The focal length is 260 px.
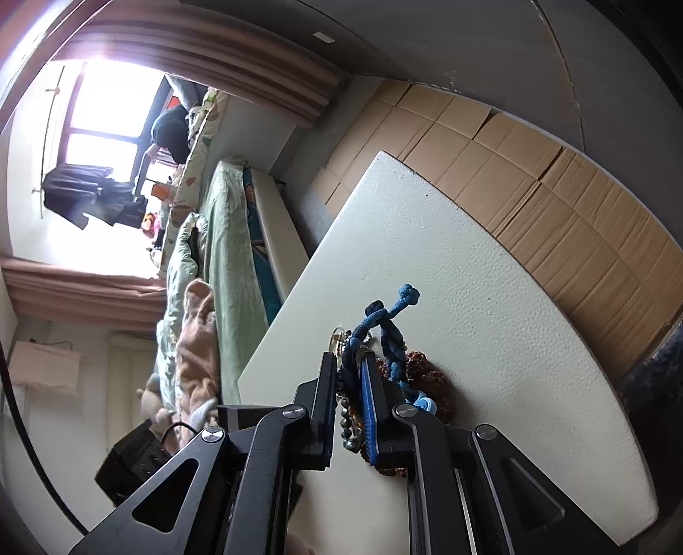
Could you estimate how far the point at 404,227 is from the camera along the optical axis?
0.192 m

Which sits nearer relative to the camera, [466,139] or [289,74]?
[466,139]

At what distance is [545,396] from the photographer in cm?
9.8

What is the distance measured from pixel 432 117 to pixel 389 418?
94.6 cm

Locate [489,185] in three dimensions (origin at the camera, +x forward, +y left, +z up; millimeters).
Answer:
(552, -365, 275)

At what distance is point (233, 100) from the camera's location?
1.103 meters

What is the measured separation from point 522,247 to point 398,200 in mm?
451

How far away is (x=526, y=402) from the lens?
0.106 metres

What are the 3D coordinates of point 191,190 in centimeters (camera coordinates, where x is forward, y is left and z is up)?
(140.7, 100.3, 67.6)

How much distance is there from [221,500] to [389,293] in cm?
17.3

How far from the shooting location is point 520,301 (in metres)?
0.118

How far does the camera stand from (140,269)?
174.9 cm

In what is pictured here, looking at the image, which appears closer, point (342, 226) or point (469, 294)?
point (469, 294)

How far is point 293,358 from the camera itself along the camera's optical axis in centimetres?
29.6

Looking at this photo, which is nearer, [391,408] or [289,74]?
[391,408]

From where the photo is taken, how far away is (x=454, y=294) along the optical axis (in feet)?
0.504

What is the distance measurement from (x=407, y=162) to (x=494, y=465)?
2.946 feet
